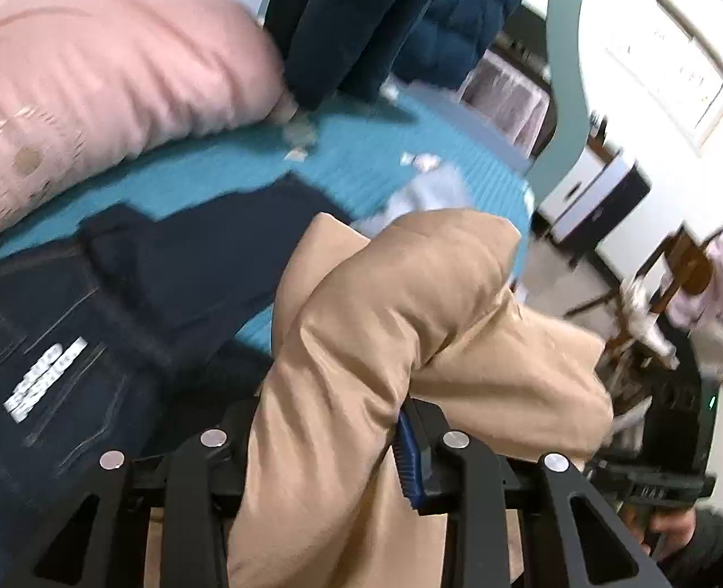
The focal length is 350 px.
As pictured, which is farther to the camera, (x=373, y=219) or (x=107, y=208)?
(x=373, y=219)

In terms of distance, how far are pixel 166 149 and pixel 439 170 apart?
16.16 inches

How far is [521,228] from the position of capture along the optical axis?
30.60 inches

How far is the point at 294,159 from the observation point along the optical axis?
1.716ft

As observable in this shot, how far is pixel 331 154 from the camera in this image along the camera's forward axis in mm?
579

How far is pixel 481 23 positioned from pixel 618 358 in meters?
1.716

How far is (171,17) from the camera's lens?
0.868 ft

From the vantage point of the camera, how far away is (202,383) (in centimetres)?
26.7

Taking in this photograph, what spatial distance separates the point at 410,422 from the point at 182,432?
23.3 centimetres

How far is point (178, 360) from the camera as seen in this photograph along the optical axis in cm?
26.1

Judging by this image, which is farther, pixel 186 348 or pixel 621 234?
pixel 621 234

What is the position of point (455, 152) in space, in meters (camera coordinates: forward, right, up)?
(0.857, 0.262, 0.381)

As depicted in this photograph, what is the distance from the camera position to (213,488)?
0.194 feet

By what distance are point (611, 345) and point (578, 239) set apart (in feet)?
3.128

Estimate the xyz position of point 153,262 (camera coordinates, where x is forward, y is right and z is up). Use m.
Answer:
(0.282, -0.197, 0.029)

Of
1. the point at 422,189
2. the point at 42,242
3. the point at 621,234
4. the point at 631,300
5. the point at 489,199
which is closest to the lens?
the point at 42,242

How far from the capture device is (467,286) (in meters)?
0.094

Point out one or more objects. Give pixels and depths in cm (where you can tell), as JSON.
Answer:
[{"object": "teal quilt", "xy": [234, 172], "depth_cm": 44.4}, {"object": "pink pillow", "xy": [55, 94]}]
